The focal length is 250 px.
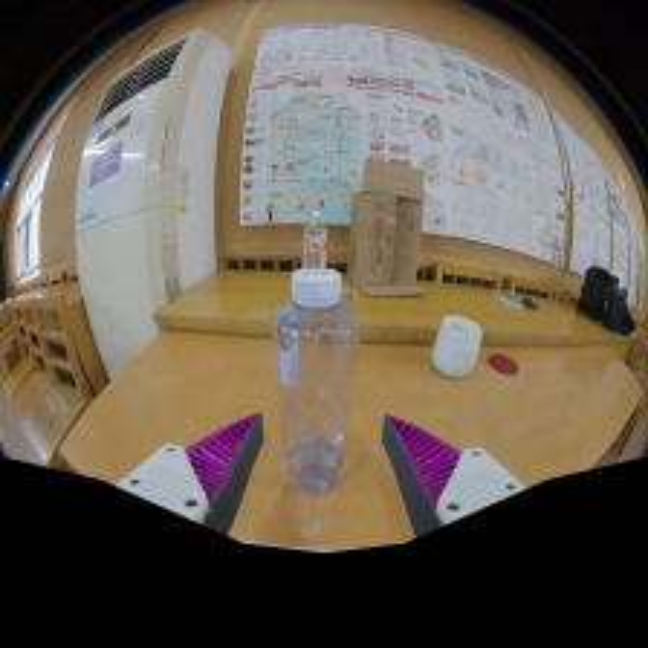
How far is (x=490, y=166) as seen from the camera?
0.746m

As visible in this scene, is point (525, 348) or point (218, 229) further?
point (218, 229)

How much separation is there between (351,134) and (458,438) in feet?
3.295

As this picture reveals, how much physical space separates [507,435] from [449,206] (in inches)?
34.64

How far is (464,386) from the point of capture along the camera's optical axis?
0.414 m

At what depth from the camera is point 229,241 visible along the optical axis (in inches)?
38.21

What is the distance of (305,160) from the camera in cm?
81.7

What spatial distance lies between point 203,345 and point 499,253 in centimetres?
118.8

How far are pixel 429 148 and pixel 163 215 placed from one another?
0.974 m

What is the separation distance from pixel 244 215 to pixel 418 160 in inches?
28.50

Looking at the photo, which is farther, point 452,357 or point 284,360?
point 452,357

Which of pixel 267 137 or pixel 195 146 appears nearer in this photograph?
pixel 195 146

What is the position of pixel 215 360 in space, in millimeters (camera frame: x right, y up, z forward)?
(-216, -73, 466)

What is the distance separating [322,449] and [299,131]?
40.36 inches

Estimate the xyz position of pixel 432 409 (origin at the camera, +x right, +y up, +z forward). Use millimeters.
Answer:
(173, -138, 363)

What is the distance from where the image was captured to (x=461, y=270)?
944 millimetres

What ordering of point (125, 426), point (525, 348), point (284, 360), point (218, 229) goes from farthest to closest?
point (218, 229), point (525, 348), point (125, 426), point (284, 360)

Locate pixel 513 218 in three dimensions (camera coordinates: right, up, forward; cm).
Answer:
(86.2, 47.8, 82.8)

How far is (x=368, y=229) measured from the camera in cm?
71.9

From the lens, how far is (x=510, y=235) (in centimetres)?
86.3

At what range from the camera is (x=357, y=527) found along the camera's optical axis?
192 millimetres

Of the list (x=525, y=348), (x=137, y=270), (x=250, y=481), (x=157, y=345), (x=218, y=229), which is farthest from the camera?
(x=218, y=229)

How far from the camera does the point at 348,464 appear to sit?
0.901ft
